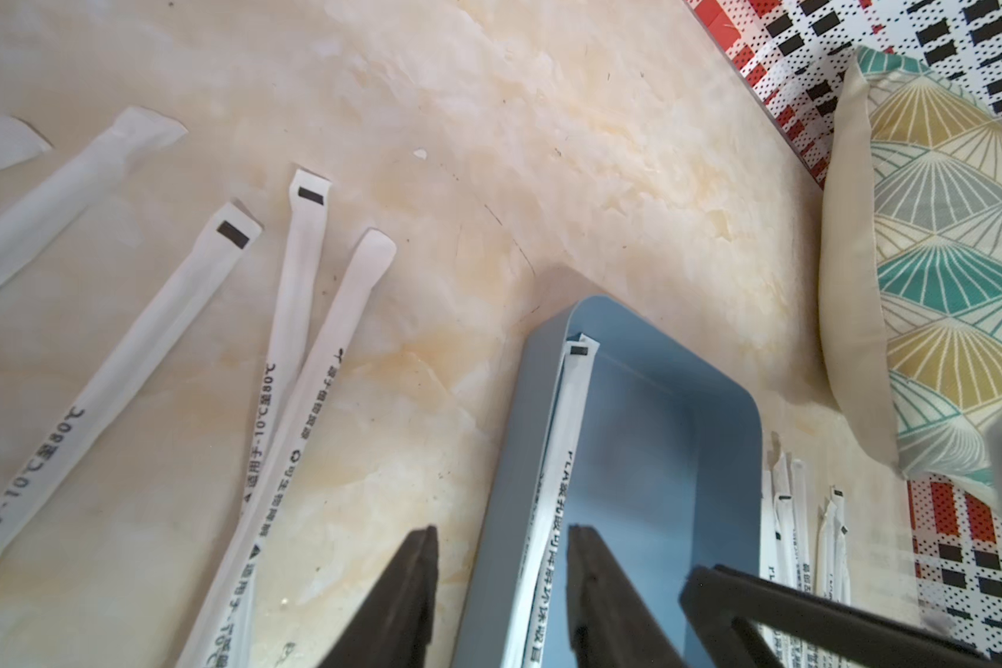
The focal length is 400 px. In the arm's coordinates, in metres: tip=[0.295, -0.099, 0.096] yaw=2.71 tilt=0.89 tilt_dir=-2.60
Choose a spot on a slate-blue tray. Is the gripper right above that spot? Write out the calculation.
Slate-blue tray: at (664, 486)
Spot straight below the gripper: (380, 496)
Gap right in the picture ≈ 0.187 m
Gap up in the picture ≈ -0.011 m, ignoring height (the point only appears above the landing spot because of the viewpoint)
Picture right, in the arm's axes = (cos(yaw), sin(yaw)) = (cos(2.71), sin(2.71)) = (-0.908, 0.418)
Picture up, in the arm's axes = (-sin(yaw), cos(yaw)) = (-0.418, -0.908)
Move = gap right × picture right + gap up × picture up = 0.187 × (-0.908, 0.418) + (-0.011) × (-0.418, -0.908) = (-0.165, 0.088) m
New position = tip + move = (0.295, -0.099) + (-0.165, 0.088) = (0.130, -0.011) m
Distance to move = √((-0.165)² + 0.088²) = 0.187 m
Lined up (within 0.02 m)? 0.187 ≥ 0.02, so no
